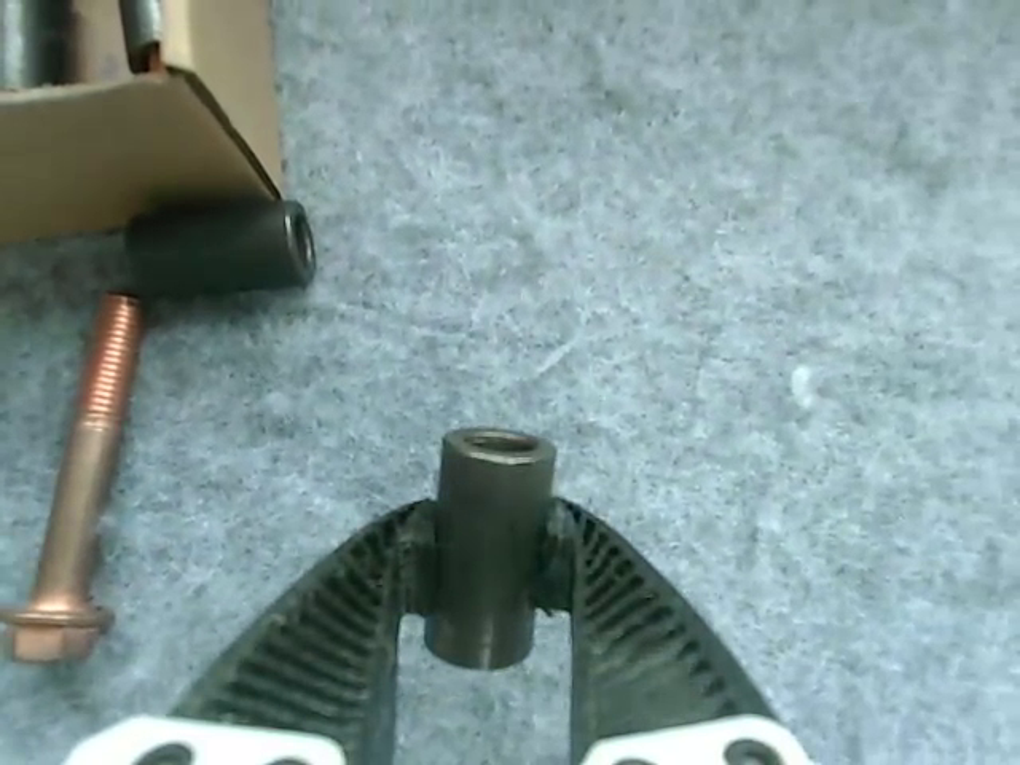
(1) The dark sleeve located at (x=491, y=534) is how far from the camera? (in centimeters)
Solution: Roughly 11.0 centimeters from the viewpoint.
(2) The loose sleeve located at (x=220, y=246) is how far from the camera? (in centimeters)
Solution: Roughly 14.8 centimeters from the viewpoint.
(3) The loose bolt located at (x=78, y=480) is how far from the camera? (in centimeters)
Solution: Roughly 14.5 centimeters from the viewpoint.
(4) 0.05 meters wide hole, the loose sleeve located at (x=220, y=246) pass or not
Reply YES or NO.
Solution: YES
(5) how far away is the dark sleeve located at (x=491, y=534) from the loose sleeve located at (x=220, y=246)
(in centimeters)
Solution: Looks like 8.5 centimeters.
